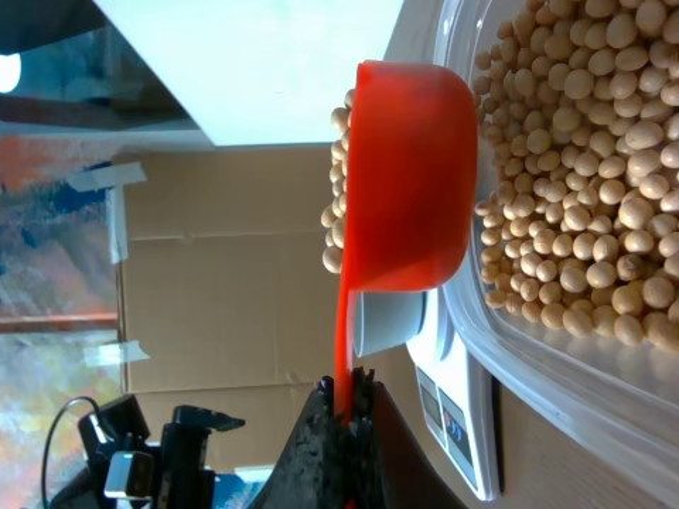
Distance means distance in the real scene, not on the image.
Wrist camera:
[request] I'd like to know the distance between point (88, 358) and point (4, 433). Round it.
[reply] about 28 cm
[request] How much distance separates the camera from point (560, 256)? Round it.
[reply] about 13 cm
[request] Check whether the distance from the camera to point (395, 372) is below 40 cm. Reply YES or NO.
[reply] NO
[request] Between point (88, 358) and point (575, 127), which is further from where the shot was taken?
[reply] point (88, 358)
[request] How far back from the lens is point (4, 433)? Round it.
[reply] about 114 cm
[request] From where the camera stands, is point (477, 236) or point (579, 139) closer?
[reply] point (579, 139)
[request] need distance point (560, 256) to point (477, 236)
Round it.
[reply] about 4 cm
